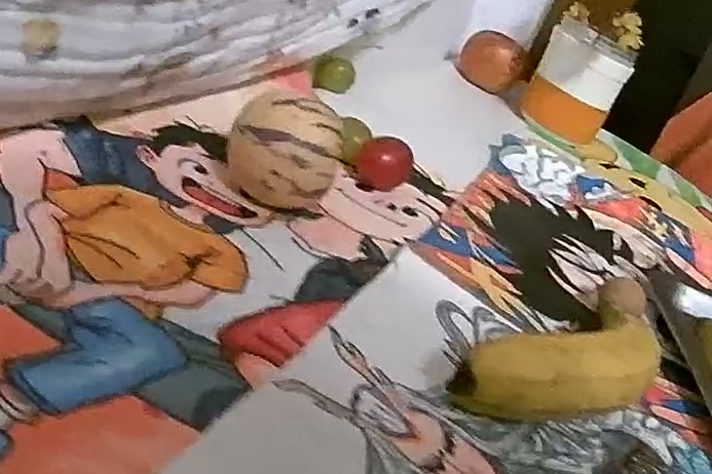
object width the melon - 0.05 meters
loose banana position in the image - (558, 373)
